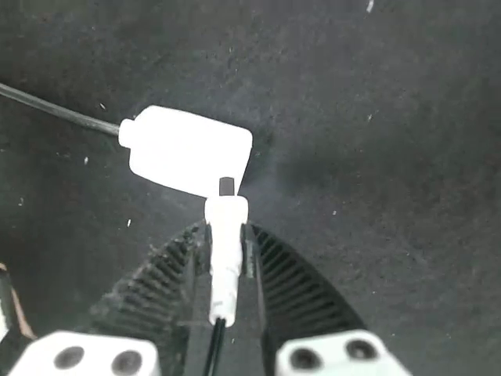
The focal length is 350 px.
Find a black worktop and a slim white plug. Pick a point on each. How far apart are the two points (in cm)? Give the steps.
Black worktop: pixel (375, 94), depth ≈ 15.1 cm
Slim white plug: pixel (225, 250), depth ≈ 12.5 cm
Difference in the image plane ≈ 8.7 cm
Depth difference = 15.1 - 12.5 = 2.6 cm
Straight-line distance = √(difference in the image plane² + depth difference²) = √(8.7² + 2.6²) = 9.1 cm
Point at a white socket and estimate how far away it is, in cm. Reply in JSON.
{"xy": [186, 150], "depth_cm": 14.8}
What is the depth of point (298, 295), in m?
0.094
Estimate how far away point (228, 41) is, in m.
0.143
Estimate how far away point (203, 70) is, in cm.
14.9
